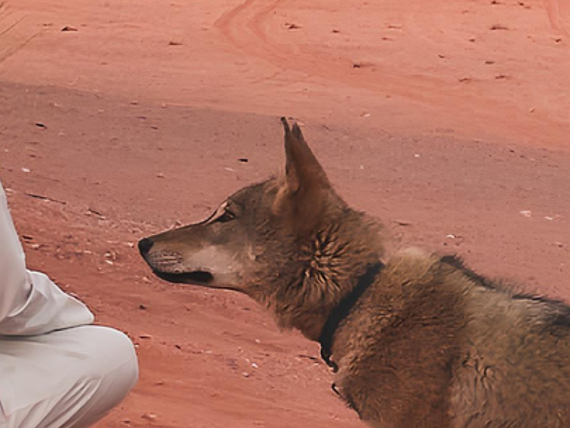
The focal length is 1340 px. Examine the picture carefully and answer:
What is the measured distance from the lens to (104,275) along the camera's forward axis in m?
8.65

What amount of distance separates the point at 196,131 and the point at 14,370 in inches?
358

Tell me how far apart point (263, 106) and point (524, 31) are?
5.24m

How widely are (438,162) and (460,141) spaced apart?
100 centimetres

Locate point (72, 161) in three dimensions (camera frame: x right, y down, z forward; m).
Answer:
(-1.85, -0.46, 11.55)

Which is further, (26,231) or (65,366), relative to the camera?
(26,231)

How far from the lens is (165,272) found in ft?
16.5

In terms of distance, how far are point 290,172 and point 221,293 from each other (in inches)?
158

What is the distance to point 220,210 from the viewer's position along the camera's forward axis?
5.08 m

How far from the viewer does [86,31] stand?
17482 millimetres

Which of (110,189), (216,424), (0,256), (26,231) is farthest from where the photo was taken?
(110,189)

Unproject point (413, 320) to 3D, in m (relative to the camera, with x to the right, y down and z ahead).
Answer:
(0.44, 0.37, 4.65)

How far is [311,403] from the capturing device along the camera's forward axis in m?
7.19

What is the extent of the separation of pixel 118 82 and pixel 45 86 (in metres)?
1.00

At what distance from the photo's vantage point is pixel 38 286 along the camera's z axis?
415 cm

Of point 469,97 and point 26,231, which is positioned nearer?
point 26,231

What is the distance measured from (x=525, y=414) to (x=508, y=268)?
216 inches

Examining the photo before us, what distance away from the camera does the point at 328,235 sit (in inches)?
192

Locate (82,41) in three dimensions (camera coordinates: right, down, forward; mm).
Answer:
(-2599, -2212, 16974)

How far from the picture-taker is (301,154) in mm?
4768

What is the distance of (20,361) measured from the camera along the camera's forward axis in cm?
411

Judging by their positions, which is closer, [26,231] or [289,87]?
[26,231]

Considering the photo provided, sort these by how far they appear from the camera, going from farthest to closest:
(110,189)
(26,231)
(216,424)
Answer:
(110,189) → (26,231) → (216,424)
